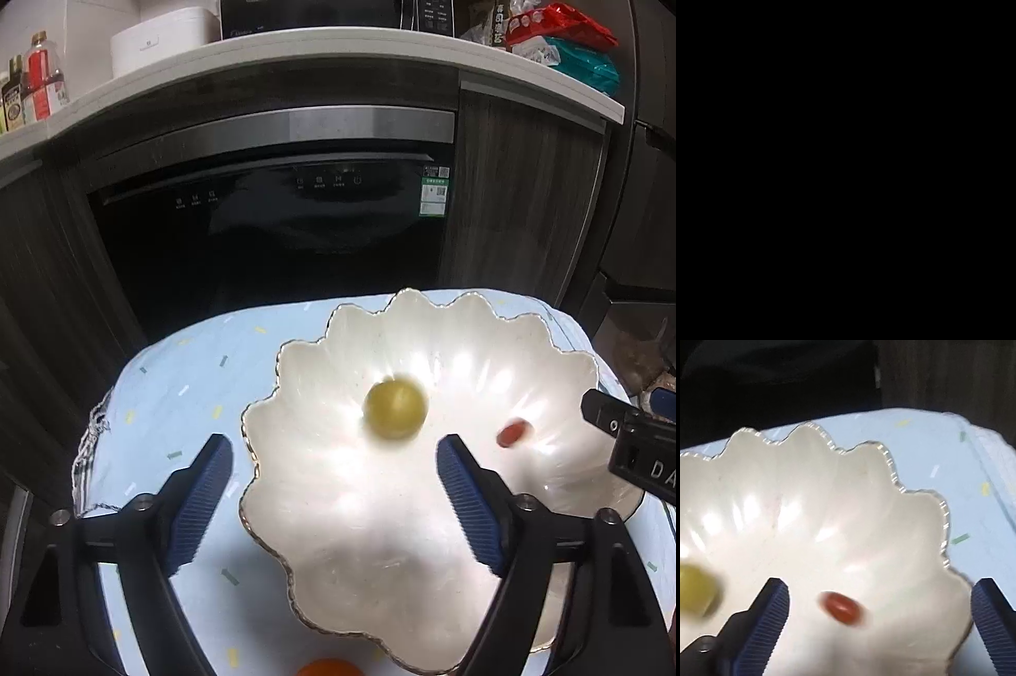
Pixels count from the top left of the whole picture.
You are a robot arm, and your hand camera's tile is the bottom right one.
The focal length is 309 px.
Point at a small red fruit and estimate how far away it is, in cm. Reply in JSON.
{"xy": [842, 608], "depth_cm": 19.2}
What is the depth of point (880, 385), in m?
0.487
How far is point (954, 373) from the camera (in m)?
0.476
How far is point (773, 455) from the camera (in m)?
0.245
